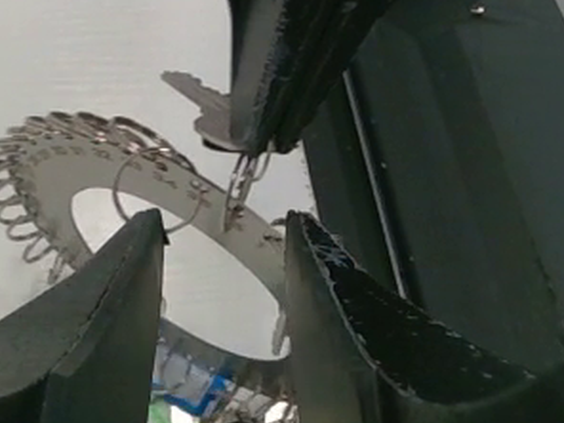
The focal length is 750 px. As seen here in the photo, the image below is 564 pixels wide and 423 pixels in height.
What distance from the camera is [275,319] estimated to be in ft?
1.070

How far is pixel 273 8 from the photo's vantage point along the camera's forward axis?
0.457 feet

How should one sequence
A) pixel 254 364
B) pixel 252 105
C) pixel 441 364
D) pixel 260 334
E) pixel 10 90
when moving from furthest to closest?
pixel 10 90 > pixel 260 334 > pixel 254 364 > pixel 252 105 > pixel 441 364

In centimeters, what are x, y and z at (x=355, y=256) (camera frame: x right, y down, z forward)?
(3.3, 2.0, 35.1)

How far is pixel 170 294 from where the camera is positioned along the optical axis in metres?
0.323

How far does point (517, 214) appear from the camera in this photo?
36.8cm

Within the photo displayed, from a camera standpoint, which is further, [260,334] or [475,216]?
[475,216]

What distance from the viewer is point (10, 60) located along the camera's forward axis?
0.356 meters

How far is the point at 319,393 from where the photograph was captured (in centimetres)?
11.4

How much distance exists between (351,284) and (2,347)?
0.158 ft

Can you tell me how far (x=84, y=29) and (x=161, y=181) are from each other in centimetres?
22.5

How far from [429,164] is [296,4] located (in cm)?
25.1

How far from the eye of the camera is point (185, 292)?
32.4cm

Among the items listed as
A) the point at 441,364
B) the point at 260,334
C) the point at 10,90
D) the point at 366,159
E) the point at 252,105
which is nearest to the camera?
the point at 441,364

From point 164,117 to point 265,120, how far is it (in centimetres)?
21.3

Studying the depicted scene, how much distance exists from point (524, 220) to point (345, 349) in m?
0.301

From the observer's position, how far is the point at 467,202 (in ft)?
1.205

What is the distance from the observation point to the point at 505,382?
74mm

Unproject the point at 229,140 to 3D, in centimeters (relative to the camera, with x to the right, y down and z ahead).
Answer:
(-1.2, -1.6, 16.4)

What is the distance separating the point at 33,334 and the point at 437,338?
0.047 m

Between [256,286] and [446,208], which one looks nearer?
[256,286]

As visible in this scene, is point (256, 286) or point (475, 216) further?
point (475, 216)

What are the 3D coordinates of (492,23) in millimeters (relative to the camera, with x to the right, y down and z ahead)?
(118, -105, 420)
